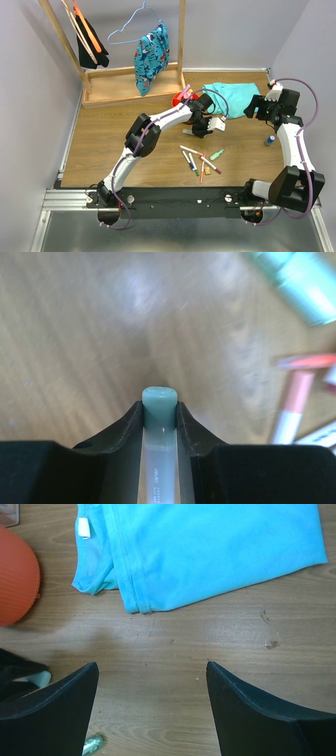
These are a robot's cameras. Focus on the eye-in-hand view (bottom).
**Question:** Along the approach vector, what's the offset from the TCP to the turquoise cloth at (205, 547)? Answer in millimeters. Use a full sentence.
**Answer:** Projected onto the approach axis, the distance from the fingertips to the turquoise cloth at (205, 547) comes to 190 millimeters.

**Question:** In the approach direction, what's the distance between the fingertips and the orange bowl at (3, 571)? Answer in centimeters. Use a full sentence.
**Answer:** The approach depth from the fingertips to the orange bowl at (3, 571) is about 15.3 centimeters.

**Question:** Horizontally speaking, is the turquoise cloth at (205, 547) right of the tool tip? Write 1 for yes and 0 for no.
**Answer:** 1

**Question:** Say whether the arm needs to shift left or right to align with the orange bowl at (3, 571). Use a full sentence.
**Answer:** To grasp the orange bowl at (3, 571), the jaws have to slide left.

